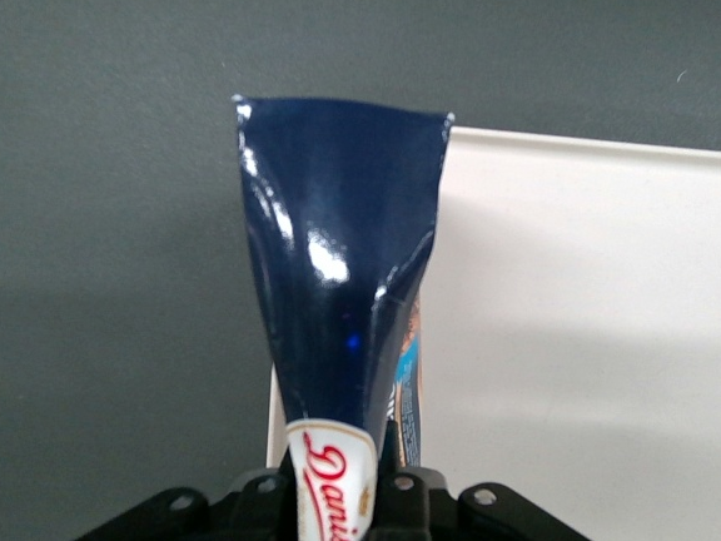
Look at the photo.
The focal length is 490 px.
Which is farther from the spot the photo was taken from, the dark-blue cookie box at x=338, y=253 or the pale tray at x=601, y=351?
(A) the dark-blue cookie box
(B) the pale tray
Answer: B
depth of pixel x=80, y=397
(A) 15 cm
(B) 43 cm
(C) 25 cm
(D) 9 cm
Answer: C
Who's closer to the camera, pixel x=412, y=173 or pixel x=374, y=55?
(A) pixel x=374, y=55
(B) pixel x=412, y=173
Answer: B
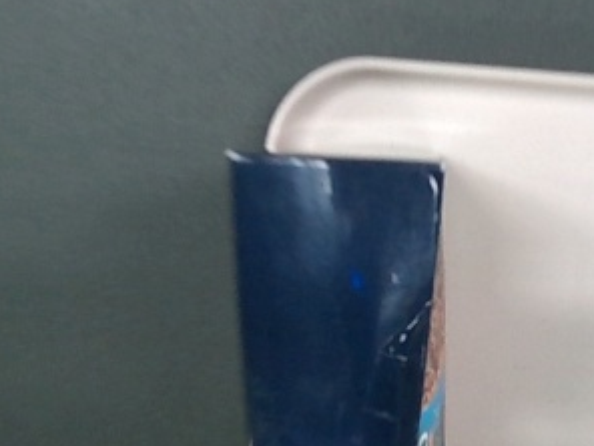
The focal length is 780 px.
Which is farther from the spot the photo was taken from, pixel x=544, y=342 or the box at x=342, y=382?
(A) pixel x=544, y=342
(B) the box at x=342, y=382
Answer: A
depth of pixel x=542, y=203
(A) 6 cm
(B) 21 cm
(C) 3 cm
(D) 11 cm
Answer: B
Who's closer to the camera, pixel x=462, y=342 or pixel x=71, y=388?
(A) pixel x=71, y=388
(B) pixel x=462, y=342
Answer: B
